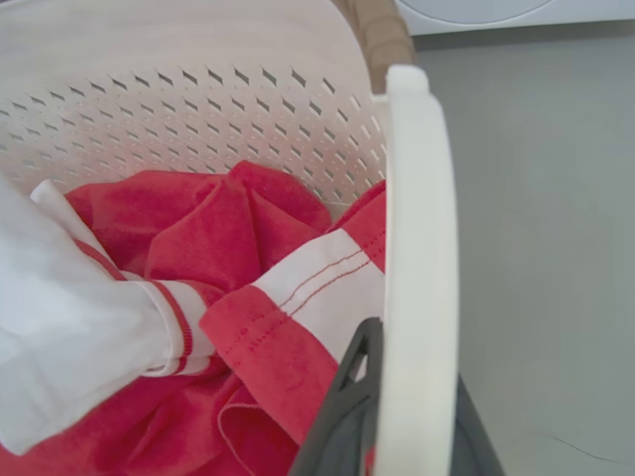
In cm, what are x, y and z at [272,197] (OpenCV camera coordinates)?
(-1.9, -1.7, 18.8)

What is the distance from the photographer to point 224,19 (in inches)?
5.13

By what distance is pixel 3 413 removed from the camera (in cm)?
11.8

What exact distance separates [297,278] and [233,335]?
0.023m

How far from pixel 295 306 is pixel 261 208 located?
2.94 inches

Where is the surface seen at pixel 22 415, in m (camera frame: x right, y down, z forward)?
(-0.080, 0.049, 0.119)

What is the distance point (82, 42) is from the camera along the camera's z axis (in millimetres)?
151

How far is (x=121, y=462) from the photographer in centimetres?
14.7

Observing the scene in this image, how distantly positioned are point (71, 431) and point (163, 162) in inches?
4.59

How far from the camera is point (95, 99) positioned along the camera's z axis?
176 mm

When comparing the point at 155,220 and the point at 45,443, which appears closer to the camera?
the point at 45,443

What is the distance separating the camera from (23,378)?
123 millimetres

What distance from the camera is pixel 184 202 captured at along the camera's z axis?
201mm

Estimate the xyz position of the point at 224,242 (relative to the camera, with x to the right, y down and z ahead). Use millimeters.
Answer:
(-35, 2, 164)

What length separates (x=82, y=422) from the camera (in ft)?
0.453

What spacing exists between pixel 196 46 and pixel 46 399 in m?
0.117

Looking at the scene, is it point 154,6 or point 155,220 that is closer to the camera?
point 154,6

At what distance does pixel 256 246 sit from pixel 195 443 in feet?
0.253

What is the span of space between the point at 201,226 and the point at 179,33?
6.5 cm

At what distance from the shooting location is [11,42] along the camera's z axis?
0.155 metres

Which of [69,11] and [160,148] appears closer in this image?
[69,11]
